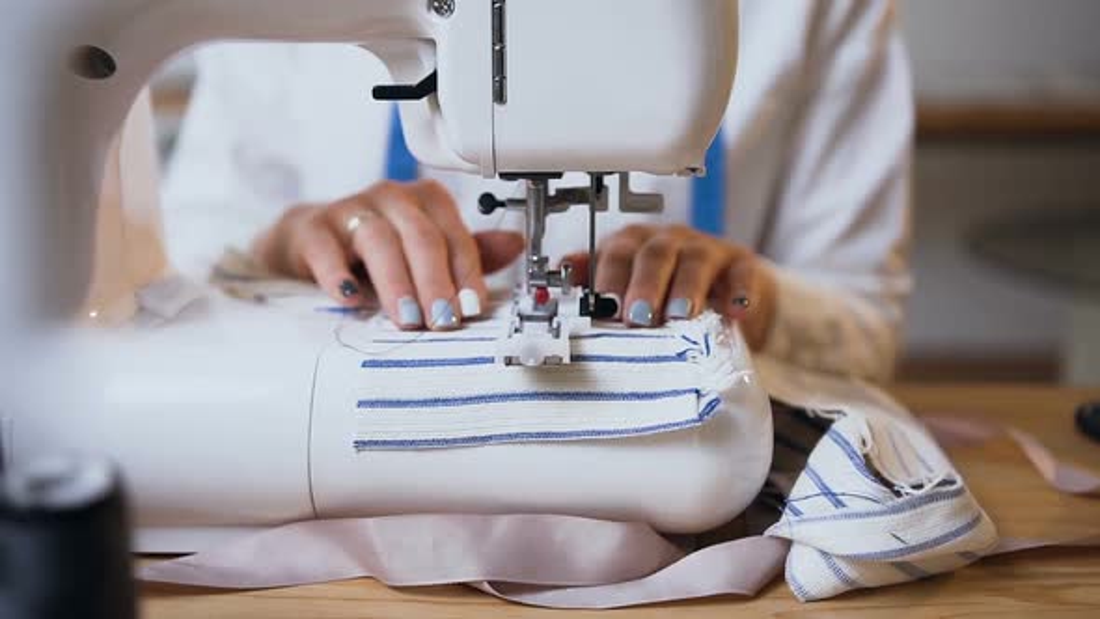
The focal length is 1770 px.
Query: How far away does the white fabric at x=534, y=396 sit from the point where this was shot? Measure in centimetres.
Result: 46.7 cm
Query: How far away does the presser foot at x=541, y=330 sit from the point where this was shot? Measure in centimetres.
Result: 47.8 cm
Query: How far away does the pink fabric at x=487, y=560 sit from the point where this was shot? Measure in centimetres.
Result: 46.3 cm
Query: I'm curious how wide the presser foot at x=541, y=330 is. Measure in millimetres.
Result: 22 mm
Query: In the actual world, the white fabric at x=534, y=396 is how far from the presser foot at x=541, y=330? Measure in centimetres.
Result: 2.1 cm
